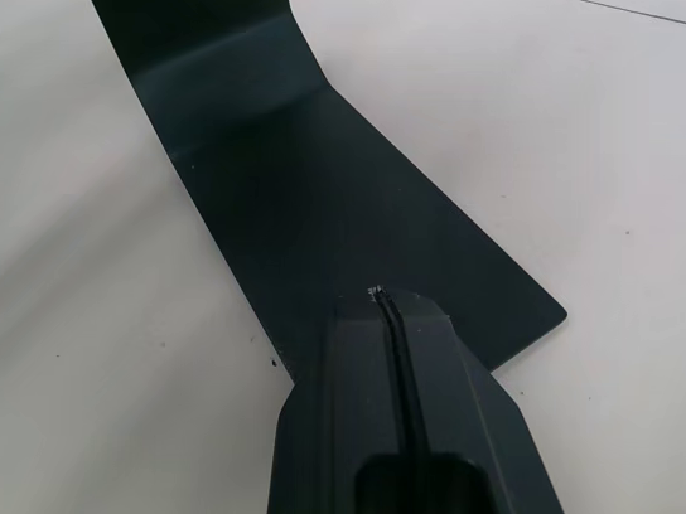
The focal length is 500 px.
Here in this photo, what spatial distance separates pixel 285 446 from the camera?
6.4 centimetres

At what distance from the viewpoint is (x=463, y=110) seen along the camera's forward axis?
5.61 inches

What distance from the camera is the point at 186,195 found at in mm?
132

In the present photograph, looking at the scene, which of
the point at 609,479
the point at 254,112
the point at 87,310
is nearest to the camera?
the point at 609,479

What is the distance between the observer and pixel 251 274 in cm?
11.5

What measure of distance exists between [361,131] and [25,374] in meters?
0.102

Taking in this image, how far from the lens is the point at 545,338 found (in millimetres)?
103

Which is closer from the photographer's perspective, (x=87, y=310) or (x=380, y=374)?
(x=380, y=374)

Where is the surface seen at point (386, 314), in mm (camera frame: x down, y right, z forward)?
(10, 7, 85)

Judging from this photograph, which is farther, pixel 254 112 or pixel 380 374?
pixel 254 112

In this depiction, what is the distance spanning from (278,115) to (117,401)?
87 millimetres

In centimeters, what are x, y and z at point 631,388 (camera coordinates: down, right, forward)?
(2.5, 5.5, 9.7)

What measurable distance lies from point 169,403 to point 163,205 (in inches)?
2.15

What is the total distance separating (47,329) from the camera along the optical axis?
0.370 feet

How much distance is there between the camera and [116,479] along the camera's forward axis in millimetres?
93

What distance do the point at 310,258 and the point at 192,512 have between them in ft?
0.183

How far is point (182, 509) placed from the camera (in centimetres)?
8.9

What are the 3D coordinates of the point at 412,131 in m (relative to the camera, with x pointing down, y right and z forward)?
(-0.035, 0.019, 0.139)

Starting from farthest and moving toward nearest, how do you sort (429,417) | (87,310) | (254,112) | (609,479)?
(254,112) > (87,310) > (609,479) > (429,417)

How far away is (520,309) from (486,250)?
16mm

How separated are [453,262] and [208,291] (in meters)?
0.056

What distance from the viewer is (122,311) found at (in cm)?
11.4

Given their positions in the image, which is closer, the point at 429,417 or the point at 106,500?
the point at 429,417
